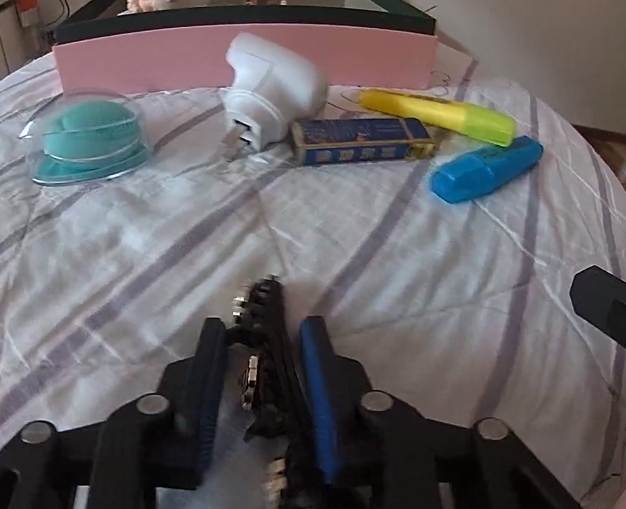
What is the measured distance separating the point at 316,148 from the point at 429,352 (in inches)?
4.37

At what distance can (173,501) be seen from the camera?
0.267ft

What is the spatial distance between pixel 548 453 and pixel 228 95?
213 millimetres

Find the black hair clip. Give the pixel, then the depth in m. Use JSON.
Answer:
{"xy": [269, 370], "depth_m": 0.108}

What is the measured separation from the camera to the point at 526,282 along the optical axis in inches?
5.92

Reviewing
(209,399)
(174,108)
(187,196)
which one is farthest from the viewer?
(174,108)

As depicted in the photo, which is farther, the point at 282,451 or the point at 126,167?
the point at 126,167

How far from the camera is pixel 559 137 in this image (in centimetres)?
25.6

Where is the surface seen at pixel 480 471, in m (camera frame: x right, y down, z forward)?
(0.034, 0.042, 0.062)

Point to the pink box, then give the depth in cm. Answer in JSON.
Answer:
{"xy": [158, 59], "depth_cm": 22.2}

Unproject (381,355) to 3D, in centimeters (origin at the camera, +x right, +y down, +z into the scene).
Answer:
(2.3, 3.3, 12.2)

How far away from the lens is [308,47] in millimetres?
239

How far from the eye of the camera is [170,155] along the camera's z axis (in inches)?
7.24

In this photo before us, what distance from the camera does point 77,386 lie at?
97mm

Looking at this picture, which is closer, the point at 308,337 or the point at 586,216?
the point at 308,337

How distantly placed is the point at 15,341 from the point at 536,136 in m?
0.332

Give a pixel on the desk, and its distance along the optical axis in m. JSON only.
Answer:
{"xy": [143, 257], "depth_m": 0.137}

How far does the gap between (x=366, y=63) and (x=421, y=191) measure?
0.129m

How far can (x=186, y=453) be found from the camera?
0.067 m

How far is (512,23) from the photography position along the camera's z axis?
142.3cm
